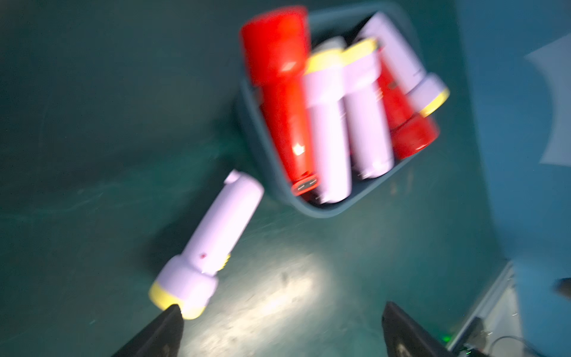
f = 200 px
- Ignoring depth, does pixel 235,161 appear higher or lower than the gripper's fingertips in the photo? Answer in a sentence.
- In the photo, pixel 235,161 appears higher than the gripper's fingertips.
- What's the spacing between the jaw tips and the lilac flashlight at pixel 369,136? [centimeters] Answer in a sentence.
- The gap between the jaw tips and the lilac flashlight at pixel 369,136 is about 17.3 cm.
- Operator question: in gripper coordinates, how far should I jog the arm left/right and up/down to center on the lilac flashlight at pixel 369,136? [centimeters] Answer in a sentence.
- In the gripper's own frame, pointing the fingers straight at the lilac flashlight at pixel 369,136 calls for a shift of 9.0 cm right and 3.8 cm up.
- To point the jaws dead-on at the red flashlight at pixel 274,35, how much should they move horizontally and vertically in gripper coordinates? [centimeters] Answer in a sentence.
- Aligning the claw with the red flashlight at pixel 274,35 in the gripper frame takes 0.5 cm left and 11.3 cm up.
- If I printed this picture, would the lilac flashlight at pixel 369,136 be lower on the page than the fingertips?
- No.
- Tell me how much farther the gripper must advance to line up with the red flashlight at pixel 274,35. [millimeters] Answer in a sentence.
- Along the tool axis, the red flashlight at pixel 274,35 sits beyond the tool tip by 99 mm.
